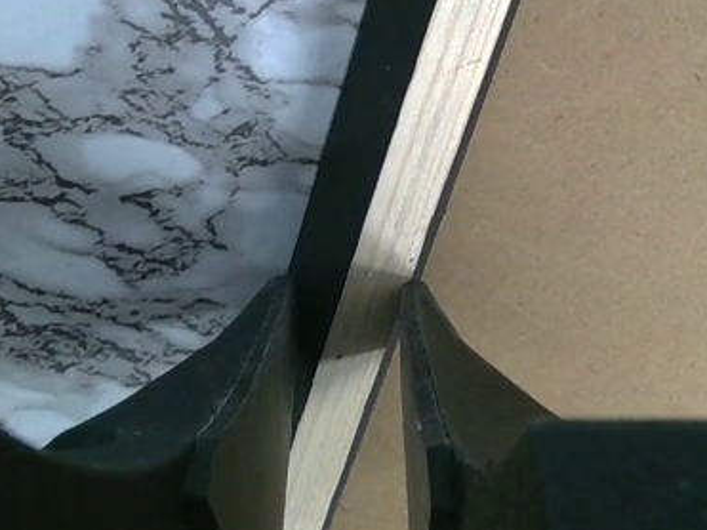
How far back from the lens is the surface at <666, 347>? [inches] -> 8
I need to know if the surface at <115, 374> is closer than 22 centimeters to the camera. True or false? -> true
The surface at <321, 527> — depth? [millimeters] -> 174
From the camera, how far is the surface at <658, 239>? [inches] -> 7
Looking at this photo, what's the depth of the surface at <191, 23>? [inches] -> 5
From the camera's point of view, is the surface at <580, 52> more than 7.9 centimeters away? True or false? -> true
